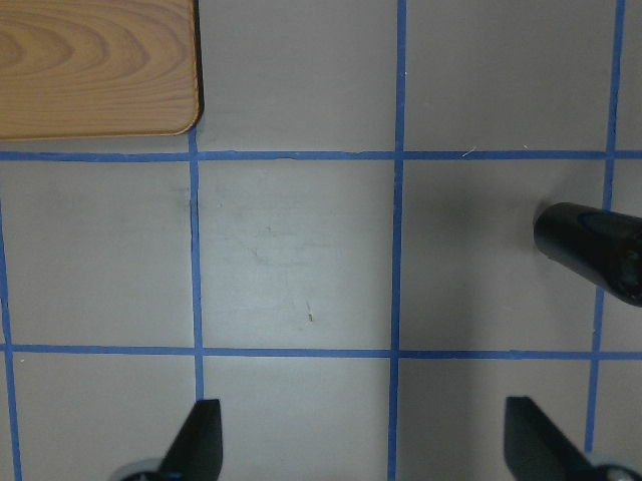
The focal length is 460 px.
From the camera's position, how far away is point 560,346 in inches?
21.98

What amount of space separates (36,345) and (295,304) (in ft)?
1.084

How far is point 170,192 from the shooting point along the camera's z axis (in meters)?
0.552

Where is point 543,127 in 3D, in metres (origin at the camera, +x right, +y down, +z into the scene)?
(0.249, -0.128, 0.530)

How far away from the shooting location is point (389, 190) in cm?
54.4

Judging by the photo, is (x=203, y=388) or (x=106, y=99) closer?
(x=106, y=99)

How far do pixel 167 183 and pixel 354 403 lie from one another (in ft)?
1.153

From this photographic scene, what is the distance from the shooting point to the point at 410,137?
1.759 feet

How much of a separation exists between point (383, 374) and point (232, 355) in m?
0.188

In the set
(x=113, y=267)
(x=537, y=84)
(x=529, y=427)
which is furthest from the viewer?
(x=113, y=267)

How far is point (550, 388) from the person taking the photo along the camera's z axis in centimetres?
56.5

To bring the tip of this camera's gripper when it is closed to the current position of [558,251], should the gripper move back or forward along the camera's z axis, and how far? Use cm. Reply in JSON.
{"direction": "forward", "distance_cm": 30.8}

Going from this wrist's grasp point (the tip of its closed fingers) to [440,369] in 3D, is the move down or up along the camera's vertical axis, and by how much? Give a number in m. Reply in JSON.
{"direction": "down", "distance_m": 0.100}

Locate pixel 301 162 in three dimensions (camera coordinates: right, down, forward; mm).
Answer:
(-28, -90, 543)

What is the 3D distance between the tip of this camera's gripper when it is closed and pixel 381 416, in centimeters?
44.9

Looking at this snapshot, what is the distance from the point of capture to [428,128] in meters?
0.534

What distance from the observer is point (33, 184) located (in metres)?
0.557

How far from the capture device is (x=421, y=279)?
55.4 cm

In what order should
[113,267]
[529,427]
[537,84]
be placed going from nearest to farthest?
1. [529,427]
2. [537,84]
3. [113,267]

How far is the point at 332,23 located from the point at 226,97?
0.147 m

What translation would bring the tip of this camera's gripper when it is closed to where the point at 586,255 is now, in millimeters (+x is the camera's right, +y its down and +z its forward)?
(219, -45, 249)

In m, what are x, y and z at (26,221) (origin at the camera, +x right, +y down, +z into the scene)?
(-0.363, -0.022, 0.562)

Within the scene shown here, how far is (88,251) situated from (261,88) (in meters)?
0.286

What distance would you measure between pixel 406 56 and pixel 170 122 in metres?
0.282

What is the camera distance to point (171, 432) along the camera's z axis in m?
0.588

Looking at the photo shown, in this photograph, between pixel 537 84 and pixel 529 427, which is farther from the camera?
pixel 537 84
